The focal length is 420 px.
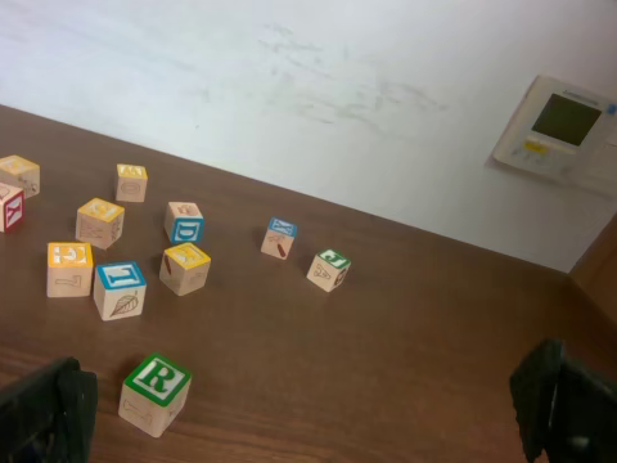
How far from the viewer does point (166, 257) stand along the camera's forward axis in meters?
0.352

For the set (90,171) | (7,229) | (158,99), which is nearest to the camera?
(7,229)

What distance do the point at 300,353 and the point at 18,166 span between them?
316mm

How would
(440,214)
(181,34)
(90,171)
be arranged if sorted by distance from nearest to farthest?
(90,171), (181,34), (440,214)

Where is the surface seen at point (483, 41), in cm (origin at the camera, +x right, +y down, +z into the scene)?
(23.2, -25.1, 55.9)

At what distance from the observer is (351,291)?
18.07 inches

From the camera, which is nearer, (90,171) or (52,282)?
(52,282)

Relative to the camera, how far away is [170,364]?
0.257 meters

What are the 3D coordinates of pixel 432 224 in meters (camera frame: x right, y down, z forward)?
(0.201, -0.012, 0.688)

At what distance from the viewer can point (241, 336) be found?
342 millimetres

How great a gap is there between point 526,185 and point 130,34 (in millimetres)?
616

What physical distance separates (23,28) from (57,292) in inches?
15.87

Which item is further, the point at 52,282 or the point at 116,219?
the point at 116,219

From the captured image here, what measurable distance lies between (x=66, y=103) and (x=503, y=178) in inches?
25.58

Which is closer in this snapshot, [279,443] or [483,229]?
[279,443]

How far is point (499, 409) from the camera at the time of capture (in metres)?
0.379

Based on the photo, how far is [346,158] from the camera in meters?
0.621

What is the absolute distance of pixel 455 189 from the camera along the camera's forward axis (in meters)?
0.660

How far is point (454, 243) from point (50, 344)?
578 millimetres

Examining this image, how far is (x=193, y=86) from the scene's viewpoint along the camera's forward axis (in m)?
0.555

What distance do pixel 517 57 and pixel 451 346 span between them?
1.323 ft

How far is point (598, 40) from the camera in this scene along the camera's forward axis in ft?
1.876

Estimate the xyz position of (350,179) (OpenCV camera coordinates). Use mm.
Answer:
(63, -79, 638)
